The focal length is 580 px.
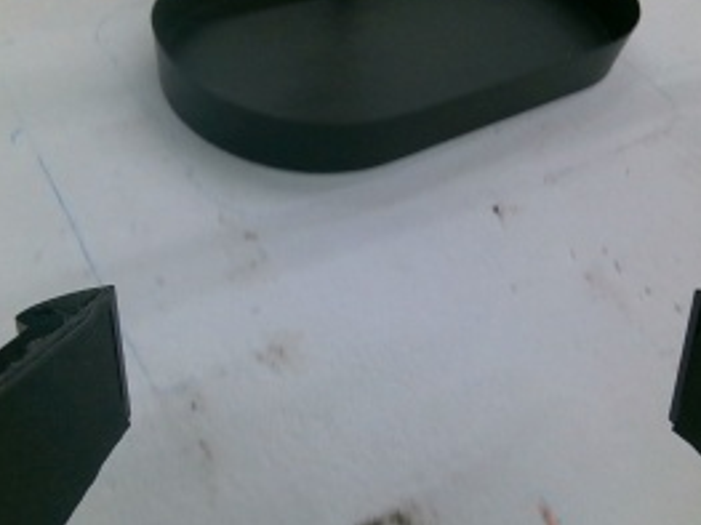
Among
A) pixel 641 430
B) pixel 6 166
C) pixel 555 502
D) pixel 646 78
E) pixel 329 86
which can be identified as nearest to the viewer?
pixel 555 502

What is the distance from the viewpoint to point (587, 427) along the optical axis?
0.698ft

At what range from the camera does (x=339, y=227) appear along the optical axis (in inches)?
9.92

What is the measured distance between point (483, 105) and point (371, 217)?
8.8cm

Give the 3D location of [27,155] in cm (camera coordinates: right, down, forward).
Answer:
(-14.0, -4.6, 24.9)

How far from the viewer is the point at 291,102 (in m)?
0.297

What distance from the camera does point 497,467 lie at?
0.651 feet

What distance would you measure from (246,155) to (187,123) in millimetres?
34

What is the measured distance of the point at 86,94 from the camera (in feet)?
0.911

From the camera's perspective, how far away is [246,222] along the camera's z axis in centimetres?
24.6

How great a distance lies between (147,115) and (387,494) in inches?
7.97

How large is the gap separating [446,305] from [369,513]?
0.089 metres

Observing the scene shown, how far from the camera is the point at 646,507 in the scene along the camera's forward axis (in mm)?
198

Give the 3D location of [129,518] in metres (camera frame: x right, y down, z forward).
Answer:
(-0.067, 0.077, 0.170)

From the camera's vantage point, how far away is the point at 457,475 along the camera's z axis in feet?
0.639

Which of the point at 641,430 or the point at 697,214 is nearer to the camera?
the point at 641,430

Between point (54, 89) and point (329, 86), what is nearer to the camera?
point (54, 89)

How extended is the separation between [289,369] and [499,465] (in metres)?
0.081

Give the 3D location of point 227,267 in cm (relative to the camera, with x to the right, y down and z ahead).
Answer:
(-4.9, 0.2, 23.1)

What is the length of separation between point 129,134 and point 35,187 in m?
0.048

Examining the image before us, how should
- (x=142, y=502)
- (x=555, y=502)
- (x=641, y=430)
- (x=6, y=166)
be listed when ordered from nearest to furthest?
(x=142, y=502)
(x=555, y=502)
(x=641, y=430)
(x=6, y=166)

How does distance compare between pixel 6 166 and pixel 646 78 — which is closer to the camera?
pixel 6 166

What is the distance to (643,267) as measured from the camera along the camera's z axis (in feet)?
0.874
